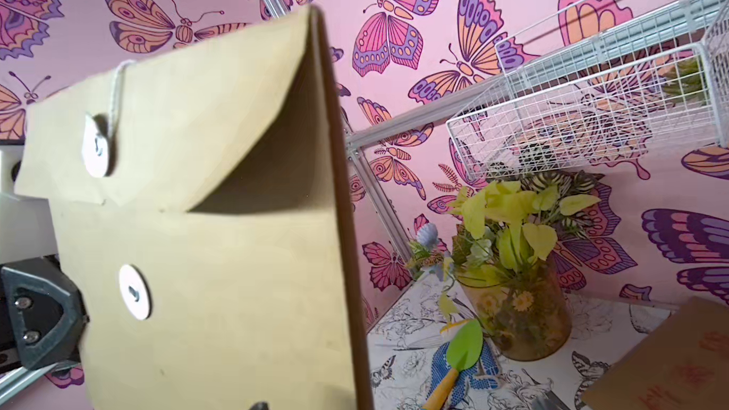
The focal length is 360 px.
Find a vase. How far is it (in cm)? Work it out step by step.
Position in the image: (520, 307)
Edge pixels: (483, 327), (565, 302)
Apparent size = sqrt((565 - 483)^2 + (327 - 302)^2) = 86 px
Actual size ≈ 13.9 cm
Depth = focal length * actual size / apparent size = 360 * 13.9 / 86 = 58.2 cm
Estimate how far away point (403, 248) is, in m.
1.061
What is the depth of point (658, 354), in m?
0.503
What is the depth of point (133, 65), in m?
0.120
